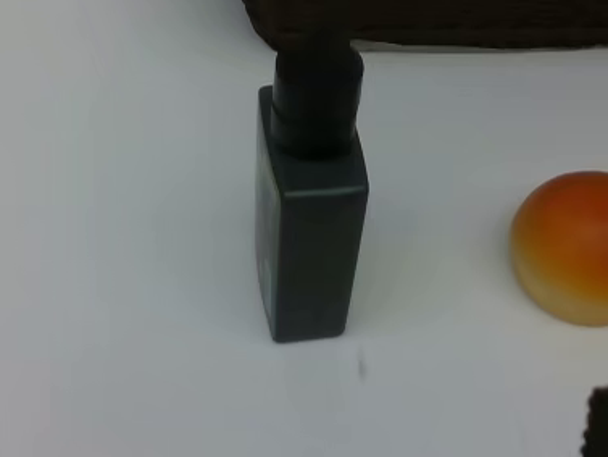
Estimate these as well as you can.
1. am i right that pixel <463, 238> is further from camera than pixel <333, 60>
Yes
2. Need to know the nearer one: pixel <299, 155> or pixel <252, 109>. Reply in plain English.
Of pixel <299, 155> and pixel <252, 109>, the camera is closer to pixel <299, 155>.
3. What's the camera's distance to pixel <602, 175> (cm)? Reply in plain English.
Pixel <602, 175> has a depth from the camera of 45.1 cm.
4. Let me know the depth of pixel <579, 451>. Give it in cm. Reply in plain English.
The camera is separated from pixel <579, 451> by 41.1 cm.
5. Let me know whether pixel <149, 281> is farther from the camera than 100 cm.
No
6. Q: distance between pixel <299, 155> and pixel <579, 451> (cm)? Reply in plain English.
Measured point to point, pixel <299, 155> and pixel <579, 451> are 17.1 cm apart.
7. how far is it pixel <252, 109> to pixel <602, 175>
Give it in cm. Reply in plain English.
Measured in 3D, the distance from pixel <252, 109> to pixel <602, 175> is 17.8 cm.
